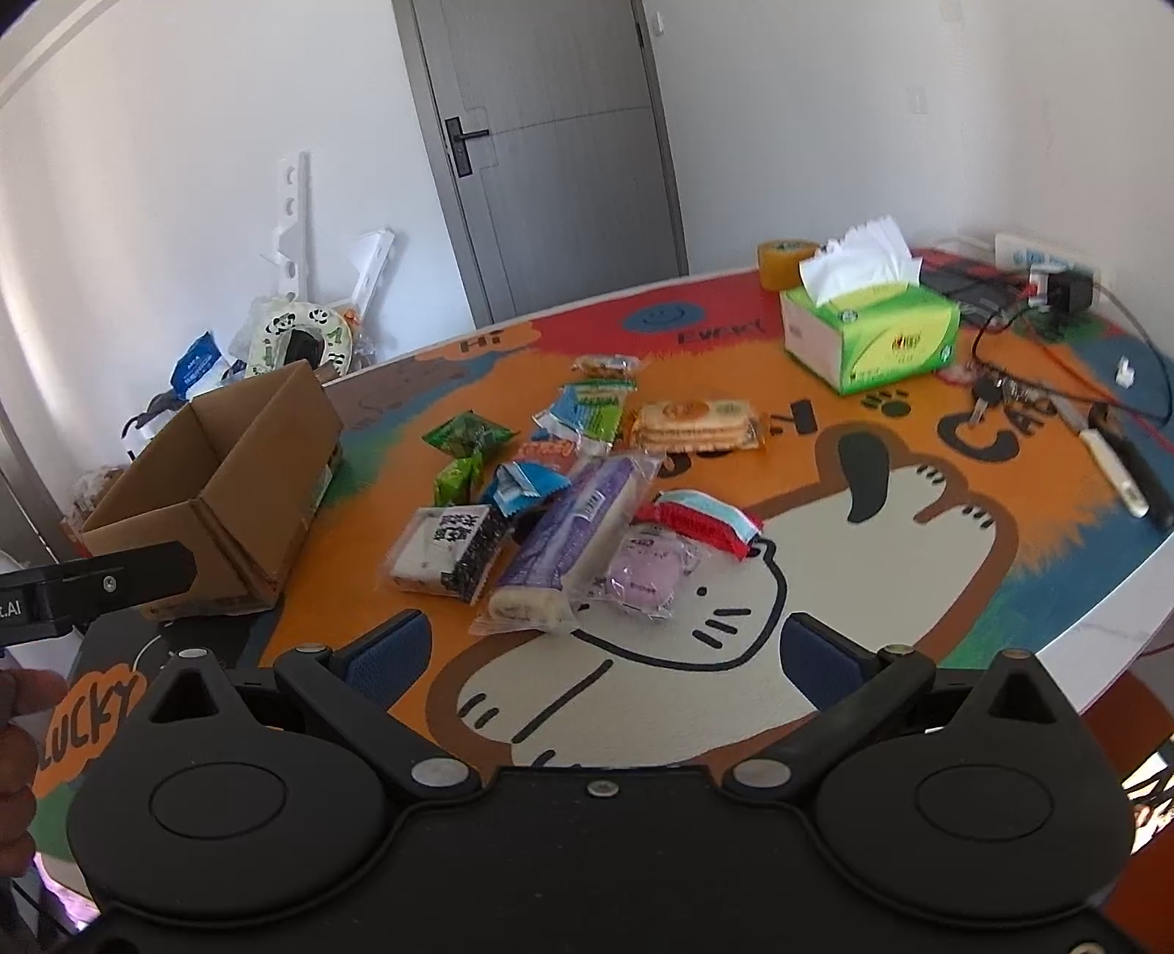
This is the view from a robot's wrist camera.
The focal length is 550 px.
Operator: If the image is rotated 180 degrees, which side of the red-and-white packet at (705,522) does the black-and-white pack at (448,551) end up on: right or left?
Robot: right
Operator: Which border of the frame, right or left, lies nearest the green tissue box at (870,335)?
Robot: right
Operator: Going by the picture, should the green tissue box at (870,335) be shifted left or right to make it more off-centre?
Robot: right
